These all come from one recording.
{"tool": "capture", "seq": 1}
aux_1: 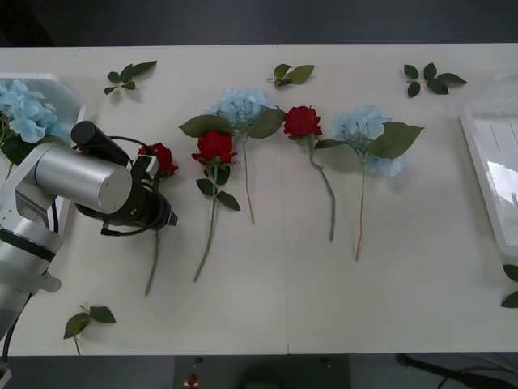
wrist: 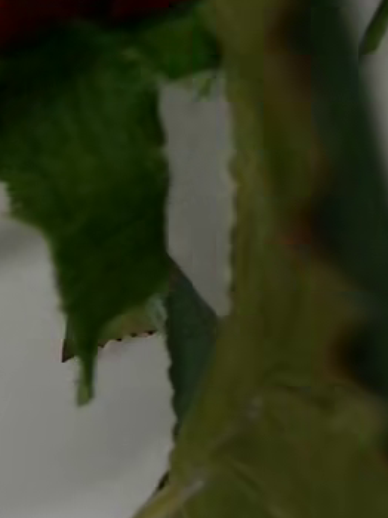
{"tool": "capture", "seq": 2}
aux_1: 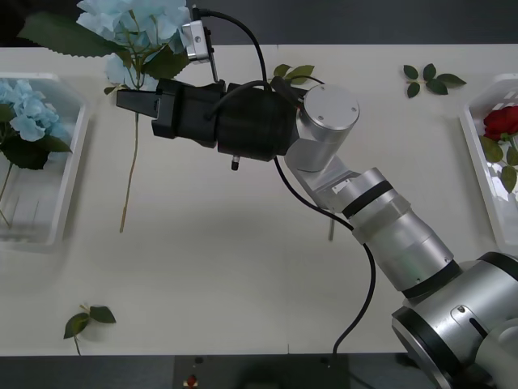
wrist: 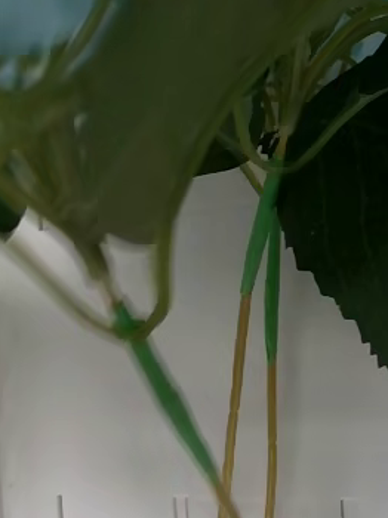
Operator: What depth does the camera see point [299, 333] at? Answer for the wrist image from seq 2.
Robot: 0.203 m.
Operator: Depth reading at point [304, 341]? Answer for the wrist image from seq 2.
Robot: 0.203 m.
